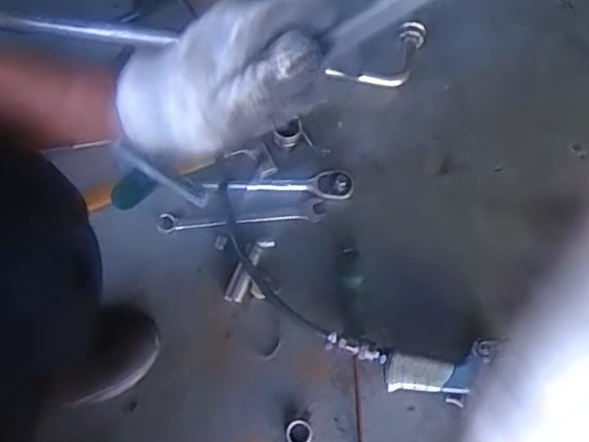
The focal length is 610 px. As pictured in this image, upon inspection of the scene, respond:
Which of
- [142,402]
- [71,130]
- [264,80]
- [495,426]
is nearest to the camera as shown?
[495,426]

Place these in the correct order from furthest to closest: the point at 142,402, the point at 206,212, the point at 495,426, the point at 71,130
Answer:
1. the point at 206,212
2. the point at 142,402
3. the point at 71,130
4. the point at 495,426

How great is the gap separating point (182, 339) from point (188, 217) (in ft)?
0.550

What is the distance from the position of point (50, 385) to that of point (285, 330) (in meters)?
0.285

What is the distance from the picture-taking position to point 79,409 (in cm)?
73.2

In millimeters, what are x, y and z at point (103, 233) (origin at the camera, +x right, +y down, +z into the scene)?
(-260, 17, 834)

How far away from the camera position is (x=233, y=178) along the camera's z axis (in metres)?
0.854

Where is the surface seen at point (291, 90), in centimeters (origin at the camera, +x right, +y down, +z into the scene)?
(-0.1, -7.2, 33.8)

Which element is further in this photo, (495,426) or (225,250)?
(225,250)

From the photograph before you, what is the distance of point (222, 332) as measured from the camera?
2.558 ft

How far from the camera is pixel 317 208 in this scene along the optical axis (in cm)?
84.1

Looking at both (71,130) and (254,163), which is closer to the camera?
(71,130)

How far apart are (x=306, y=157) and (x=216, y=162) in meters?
0.127

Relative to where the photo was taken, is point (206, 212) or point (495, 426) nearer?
point (495, 426)

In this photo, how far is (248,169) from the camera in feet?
2.831

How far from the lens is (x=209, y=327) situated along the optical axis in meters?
0.782

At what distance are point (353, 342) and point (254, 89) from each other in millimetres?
474

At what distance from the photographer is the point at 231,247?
2.658ft

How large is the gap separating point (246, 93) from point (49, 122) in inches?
6.05

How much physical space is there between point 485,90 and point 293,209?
33.7 cm

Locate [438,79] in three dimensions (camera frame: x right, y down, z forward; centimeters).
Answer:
(21.7, -21.2, 92.1)

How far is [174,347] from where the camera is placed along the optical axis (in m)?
0.774

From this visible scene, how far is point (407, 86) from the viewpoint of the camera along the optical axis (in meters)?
0.918
